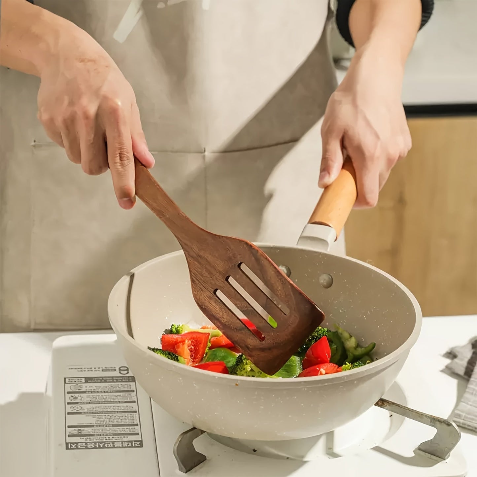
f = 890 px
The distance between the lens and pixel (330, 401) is 0.709 meters.
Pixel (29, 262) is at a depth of 1.089 meters.
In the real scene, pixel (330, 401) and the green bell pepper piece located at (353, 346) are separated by 0.171 meters, point to point.
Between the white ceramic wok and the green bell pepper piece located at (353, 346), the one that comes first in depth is the white ceramic wok.
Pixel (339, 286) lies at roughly 0.903 meters from the camera.
